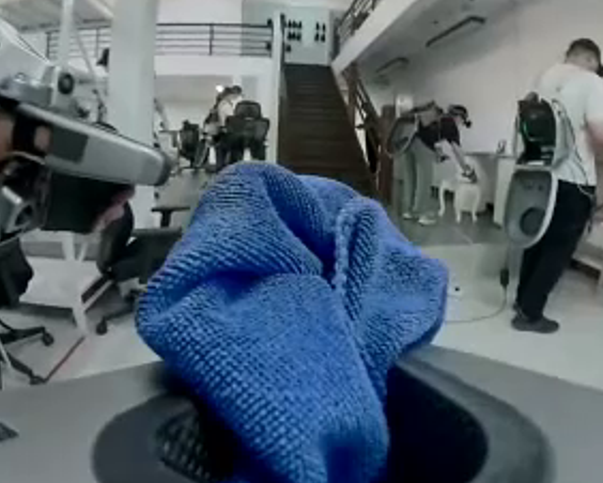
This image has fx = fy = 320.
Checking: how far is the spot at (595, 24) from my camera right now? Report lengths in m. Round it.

1.81 m

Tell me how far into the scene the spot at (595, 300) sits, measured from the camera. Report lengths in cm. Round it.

196 cm

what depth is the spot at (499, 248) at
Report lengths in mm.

2532 mm

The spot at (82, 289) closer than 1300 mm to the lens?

no

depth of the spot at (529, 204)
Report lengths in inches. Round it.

61 in

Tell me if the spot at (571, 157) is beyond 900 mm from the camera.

yes

